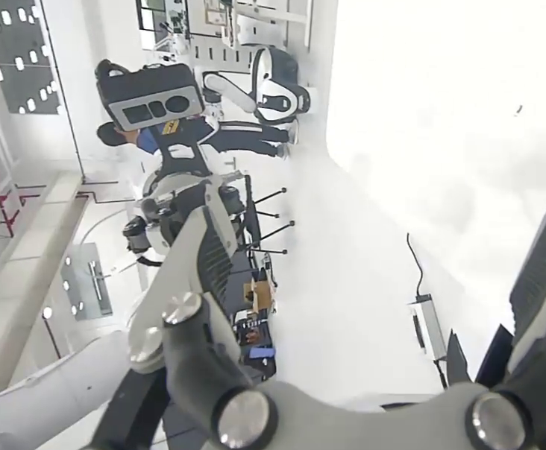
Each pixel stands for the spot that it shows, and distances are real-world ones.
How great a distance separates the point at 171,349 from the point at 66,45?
7764 millimetres

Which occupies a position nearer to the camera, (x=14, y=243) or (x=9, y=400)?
(x=9, y=400)

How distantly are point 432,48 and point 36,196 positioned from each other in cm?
784.9

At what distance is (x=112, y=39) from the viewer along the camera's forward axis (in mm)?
6461

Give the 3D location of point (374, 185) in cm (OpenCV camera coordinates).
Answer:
(16.9, -6.5, 52.4)

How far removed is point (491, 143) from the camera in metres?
0.280

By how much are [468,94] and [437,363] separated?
136.0cm

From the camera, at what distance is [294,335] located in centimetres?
410.9

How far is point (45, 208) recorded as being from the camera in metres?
7.017

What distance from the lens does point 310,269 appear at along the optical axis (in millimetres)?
3246

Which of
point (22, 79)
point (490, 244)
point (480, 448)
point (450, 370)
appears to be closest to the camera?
point (480, 448)

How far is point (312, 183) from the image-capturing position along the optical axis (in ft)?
9.676

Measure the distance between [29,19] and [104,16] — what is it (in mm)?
1030

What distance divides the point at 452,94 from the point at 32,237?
7.504 metres

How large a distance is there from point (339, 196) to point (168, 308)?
7.780 feet

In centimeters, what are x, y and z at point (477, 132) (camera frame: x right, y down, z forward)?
(21.1, -9.6, 29.5)

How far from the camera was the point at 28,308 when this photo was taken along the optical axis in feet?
20.381

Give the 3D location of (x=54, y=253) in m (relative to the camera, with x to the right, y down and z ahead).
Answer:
(-3.237, 0.362, 6.684)

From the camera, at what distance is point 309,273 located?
3302 millimetres

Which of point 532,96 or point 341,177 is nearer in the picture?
point 532,96

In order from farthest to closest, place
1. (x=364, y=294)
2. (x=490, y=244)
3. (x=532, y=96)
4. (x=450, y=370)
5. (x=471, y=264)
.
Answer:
(x=364, y=294), (x=450, y=370), (x=471, y=264), (x=490, y=244), (x=532, y=96)

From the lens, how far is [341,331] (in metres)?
2.626

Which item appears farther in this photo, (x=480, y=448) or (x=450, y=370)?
(x=450, y=370)
